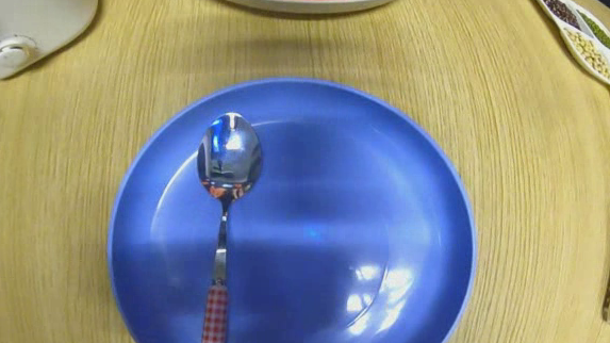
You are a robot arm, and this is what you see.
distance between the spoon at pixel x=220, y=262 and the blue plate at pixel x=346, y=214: 8.3 centimetres
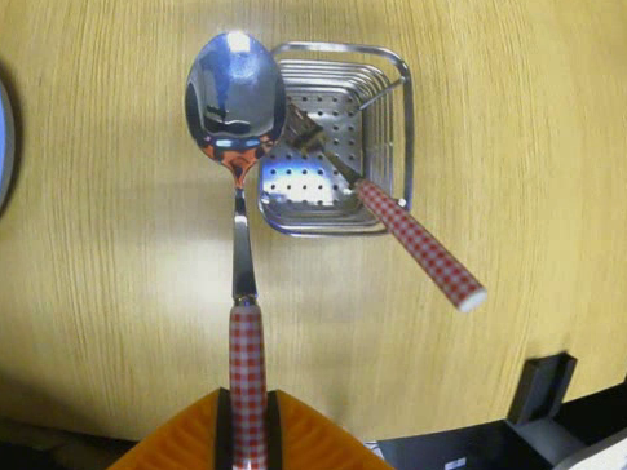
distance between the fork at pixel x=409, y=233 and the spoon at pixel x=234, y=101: 9.7 centimetres
